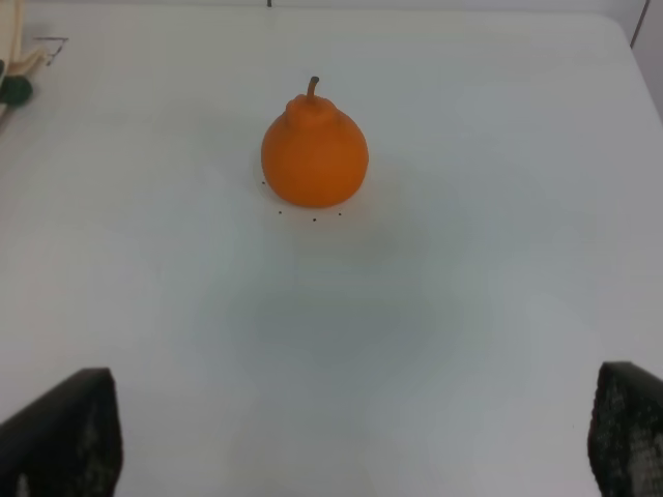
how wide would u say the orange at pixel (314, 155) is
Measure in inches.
3.2 in
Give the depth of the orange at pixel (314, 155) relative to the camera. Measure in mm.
470 mm
